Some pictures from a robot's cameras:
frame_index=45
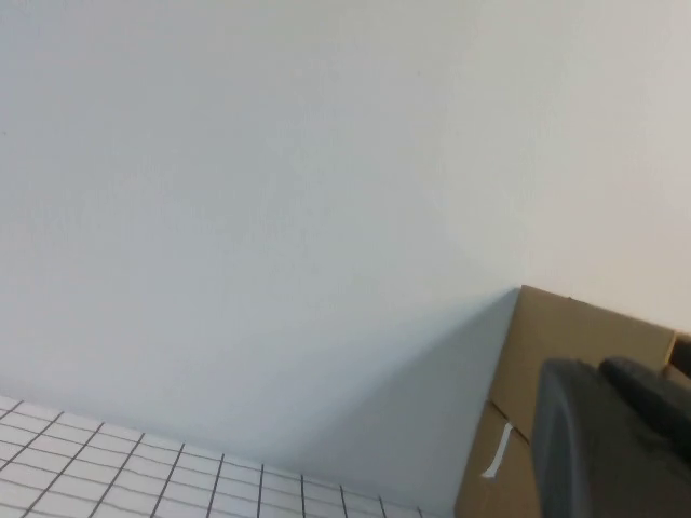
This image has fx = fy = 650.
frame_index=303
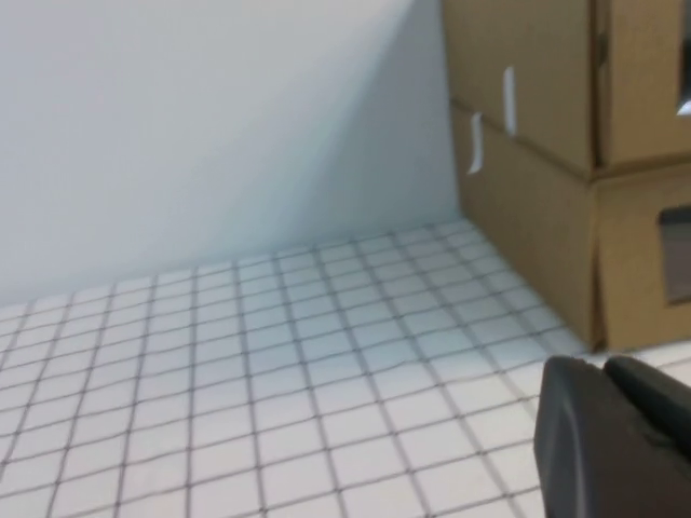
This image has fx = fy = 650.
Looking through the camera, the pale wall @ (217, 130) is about 70.3cm away.
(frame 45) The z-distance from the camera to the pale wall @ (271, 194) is 68.3cm.
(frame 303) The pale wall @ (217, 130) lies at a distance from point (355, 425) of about 37.7cm.
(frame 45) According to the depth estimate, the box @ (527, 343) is 64.9cm from the camera.
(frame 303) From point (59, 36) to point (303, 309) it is 35.6cm.
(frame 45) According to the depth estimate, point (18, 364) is 71.5cm from the camera.
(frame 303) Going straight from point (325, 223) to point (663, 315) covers 39.8cm.
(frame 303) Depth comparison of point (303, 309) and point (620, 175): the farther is point (303, 309).
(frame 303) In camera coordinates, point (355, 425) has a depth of 47.1cm.
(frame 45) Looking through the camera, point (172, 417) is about 72.7cm away.
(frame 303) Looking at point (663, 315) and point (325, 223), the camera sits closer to point (663, 315).
